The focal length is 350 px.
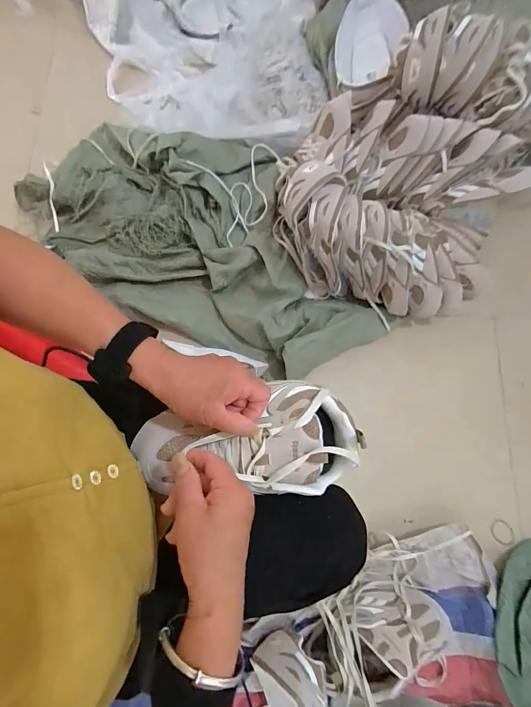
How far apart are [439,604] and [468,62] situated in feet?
3.416

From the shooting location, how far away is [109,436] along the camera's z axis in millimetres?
302

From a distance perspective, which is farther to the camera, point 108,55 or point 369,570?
point 108,55

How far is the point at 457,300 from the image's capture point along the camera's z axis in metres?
0.842

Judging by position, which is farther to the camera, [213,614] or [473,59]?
[473,59]

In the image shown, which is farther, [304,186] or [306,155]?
[306,155]

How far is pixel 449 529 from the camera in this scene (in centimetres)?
70.8

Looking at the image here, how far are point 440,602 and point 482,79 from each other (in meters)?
1.030

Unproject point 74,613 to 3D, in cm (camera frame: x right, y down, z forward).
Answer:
(-11.6, 15.8, 18.4)

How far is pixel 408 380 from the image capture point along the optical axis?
0.869 m

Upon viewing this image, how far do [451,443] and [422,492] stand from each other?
12.5cm

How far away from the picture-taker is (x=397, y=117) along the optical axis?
2.859 feet

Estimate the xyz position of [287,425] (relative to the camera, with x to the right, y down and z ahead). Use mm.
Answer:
(19, 76, 350)

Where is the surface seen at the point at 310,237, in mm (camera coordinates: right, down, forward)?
(86, -234, 786)

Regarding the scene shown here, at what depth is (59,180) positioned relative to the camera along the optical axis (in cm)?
85.4

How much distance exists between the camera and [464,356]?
0.855 meters

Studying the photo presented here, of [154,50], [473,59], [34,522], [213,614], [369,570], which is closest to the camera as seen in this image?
[34,522]

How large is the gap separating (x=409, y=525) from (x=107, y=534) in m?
0.683

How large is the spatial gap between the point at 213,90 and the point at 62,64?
18.70 inches

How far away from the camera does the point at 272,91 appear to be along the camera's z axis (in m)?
0.946

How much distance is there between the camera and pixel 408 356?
0.882 meters

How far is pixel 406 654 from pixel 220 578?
51.9 cm

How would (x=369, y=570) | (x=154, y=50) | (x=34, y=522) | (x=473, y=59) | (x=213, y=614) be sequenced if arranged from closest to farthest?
(x=34, y=522) < (x=213, y=614) < (x=369, y=570) < (x=473, y=59) < (x=154, y=50)
